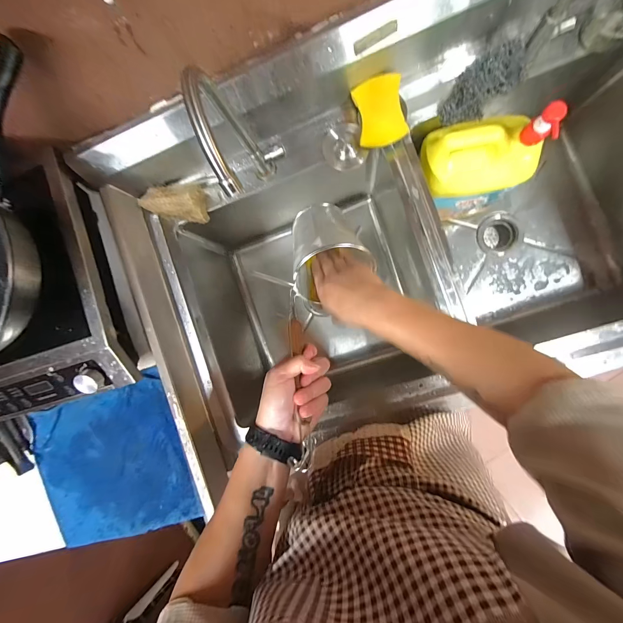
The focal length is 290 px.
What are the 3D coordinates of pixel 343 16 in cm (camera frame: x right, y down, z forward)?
(4.6, -42.2, 41.4)

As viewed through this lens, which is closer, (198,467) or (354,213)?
(198,467)

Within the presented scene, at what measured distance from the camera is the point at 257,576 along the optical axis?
0.306 m

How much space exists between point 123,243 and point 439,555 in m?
0.632

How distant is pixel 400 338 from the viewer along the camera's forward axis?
1.104 ft

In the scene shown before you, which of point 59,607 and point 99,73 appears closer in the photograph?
point 99,73

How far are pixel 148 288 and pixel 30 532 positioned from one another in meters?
1.049

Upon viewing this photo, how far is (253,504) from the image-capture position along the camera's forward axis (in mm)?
316

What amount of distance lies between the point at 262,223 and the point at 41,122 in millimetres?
471

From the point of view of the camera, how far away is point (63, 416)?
0.614 m

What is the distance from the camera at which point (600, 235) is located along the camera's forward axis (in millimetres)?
731

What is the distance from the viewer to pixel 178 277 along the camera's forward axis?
60.4 centimetres

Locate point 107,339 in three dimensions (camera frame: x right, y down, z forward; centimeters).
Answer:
(-34.2, 4.7, 48.6)

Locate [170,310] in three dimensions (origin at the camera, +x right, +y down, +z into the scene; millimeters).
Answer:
(-286, -2, 587)

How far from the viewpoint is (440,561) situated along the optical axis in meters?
0.205

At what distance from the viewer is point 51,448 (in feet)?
2.049

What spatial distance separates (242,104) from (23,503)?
4.361 feet

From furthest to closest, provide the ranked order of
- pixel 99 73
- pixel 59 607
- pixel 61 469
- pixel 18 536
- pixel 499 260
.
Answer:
pixel 59 607 > pixel 18 536 > pixel 499 260 > pixel 61 469 > pixel 99 73

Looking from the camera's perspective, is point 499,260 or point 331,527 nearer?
point 331,527

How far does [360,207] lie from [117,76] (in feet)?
1.898

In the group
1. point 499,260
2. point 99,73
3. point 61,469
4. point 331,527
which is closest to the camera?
point 331,527

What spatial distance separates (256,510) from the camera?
316mm

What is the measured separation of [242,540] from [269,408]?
5.28 inches
